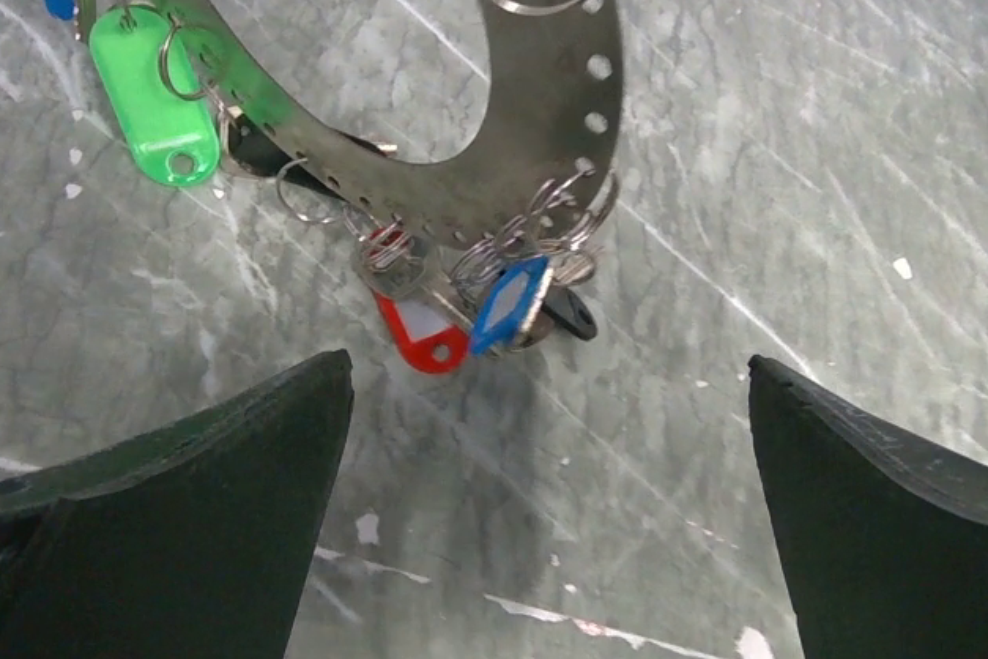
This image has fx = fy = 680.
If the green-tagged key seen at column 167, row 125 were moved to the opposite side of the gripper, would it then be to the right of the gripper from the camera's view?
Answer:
Yes.
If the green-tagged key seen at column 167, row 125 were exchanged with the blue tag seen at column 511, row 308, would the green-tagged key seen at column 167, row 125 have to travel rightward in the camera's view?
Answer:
Yes.
